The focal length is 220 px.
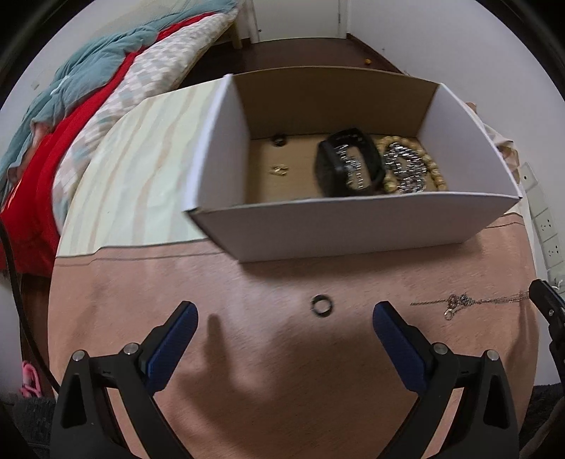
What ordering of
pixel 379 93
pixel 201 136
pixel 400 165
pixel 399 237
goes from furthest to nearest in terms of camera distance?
pixel 400 165, pixel 379 93, pixel 399 237, pixel 201 136

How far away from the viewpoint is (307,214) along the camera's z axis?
8.1 cm

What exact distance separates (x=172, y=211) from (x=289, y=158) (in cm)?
10.8

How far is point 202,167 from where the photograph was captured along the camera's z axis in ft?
0.278

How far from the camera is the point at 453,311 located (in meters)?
0.114

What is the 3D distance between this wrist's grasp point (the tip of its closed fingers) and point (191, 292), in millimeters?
64

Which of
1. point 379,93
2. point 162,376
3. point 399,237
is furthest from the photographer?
point 379,93

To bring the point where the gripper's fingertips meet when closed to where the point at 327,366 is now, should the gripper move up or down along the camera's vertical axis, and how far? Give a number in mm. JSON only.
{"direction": "down", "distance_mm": 41}

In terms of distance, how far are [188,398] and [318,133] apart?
0.775ft

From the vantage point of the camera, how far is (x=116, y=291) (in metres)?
0.138

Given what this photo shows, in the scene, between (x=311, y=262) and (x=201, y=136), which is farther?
(x=311, y=262)

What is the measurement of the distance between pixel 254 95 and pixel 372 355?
0.201m

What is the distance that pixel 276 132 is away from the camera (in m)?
0.177

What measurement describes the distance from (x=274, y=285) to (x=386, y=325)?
7.1cm

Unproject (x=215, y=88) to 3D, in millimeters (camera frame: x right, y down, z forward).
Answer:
(-97, -215, 240)

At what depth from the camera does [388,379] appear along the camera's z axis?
0.103 meters

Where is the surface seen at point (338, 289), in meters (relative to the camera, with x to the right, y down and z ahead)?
(0.033, 0.031, 0.130)

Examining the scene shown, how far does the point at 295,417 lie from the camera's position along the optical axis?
9.9 centimetres

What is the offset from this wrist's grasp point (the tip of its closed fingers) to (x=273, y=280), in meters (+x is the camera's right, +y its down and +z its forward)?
(-0.006, -0.009, 0.005)

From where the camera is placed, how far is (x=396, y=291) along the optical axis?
0.410 feet

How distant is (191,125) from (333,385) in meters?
0.275

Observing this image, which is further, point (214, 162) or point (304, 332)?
point (304, 332)

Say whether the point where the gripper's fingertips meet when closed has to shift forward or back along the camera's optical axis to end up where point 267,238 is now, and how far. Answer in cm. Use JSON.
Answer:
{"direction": "back", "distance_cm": 2.7}

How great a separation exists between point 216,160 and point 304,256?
2.99 inches

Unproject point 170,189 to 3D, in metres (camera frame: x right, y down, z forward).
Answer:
(-0.102, -0.045, 0.171)

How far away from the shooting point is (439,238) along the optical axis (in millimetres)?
119
